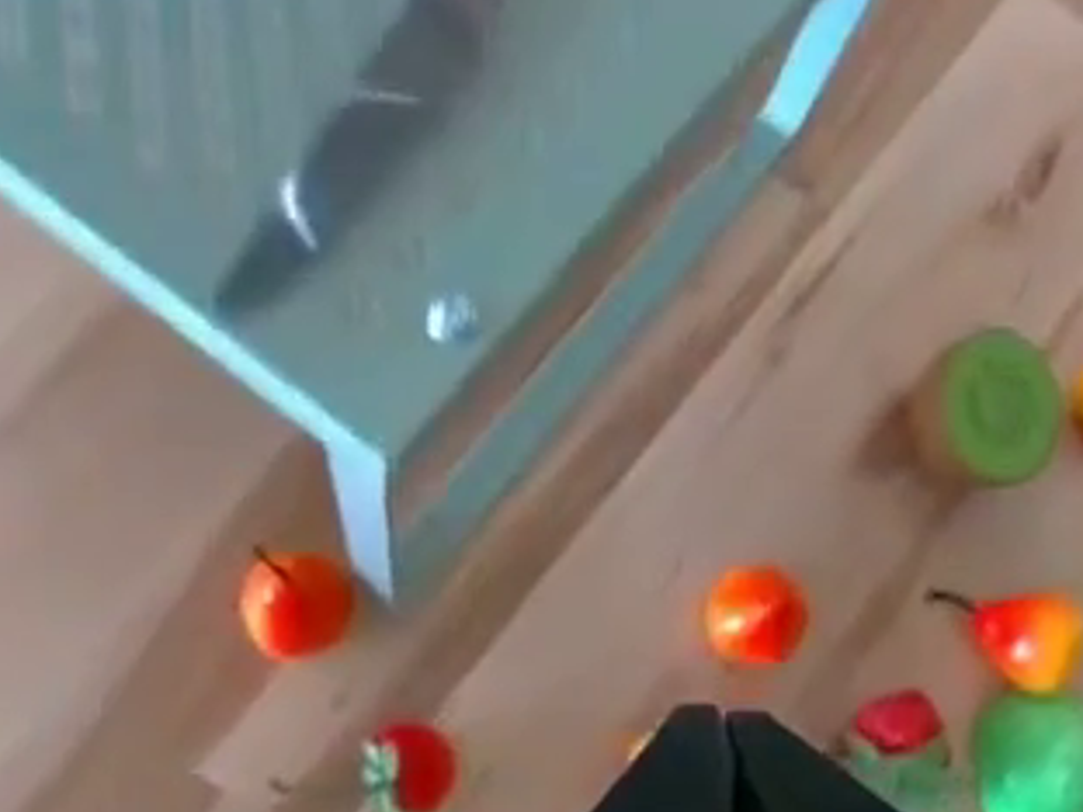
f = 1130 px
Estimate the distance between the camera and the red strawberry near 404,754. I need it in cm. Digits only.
31.6
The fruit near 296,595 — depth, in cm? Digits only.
31.4
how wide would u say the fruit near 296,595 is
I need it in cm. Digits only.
3.1
